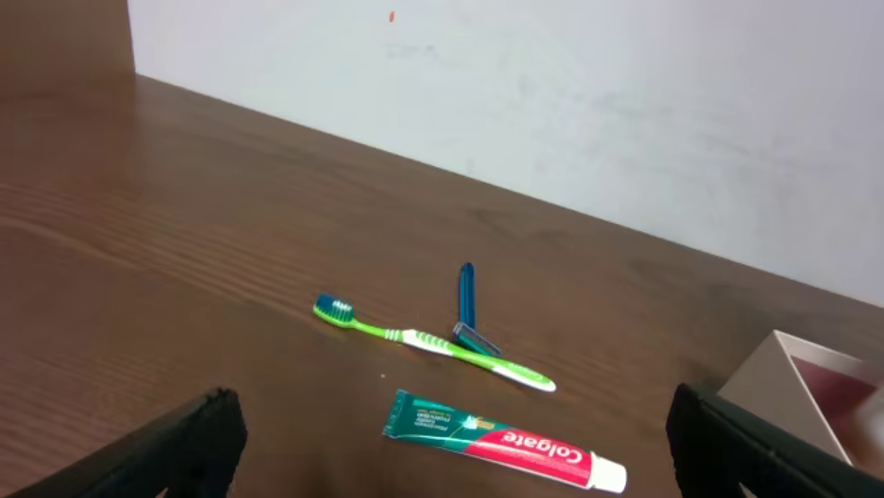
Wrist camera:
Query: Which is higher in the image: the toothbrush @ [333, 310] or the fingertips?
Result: the toothbrush @ [333, 310]
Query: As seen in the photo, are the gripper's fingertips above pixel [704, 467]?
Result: yes
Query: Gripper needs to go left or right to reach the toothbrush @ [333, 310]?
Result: left
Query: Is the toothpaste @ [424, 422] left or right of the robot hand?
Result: left
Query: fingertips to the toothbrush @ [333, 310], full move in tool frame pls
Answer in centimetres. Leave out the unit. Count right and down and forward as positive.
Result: -8.1, 11.2, 20.5
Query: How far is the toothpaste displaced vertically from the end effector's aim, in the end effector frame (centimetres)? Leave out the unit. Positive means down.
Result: 13.8
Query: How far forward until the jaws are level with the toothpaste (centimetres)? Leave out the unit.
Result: 12.5
